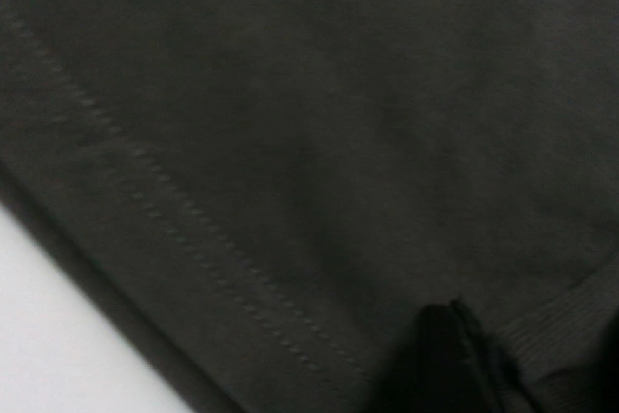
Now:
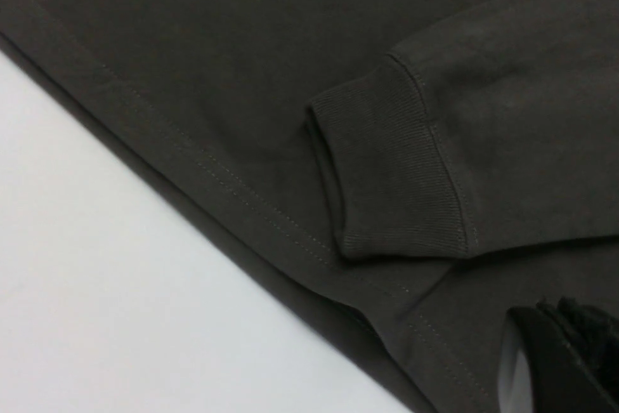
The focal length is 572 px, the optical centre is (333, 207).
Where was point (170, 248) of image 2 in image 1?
out of view
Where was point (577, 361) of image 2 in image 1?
on the gripper
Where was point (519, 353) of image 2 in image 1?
on the gripper
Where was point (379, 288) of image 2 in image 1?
out of view
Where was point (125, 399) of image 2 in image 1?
out of view
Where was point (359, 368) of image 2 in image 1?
out of view
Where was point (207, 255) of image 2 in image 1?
out of view
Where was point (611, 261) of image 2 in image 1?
out of view
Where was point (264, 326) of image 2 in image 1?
out of view
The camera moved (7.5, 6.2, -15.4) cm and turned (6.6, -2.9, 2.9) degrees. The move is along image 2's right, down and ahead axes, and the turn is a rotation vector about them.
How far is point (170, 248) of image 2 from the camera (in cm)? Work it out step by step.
In image 1: out of view, so can't triangulate
Estimated depth ≈ 27.0 cm
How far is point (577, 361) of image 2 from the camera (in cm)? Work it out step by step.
In image 1: it moves with the camera, so can't triangulate
Estimated depth ≈ 9.4 cm
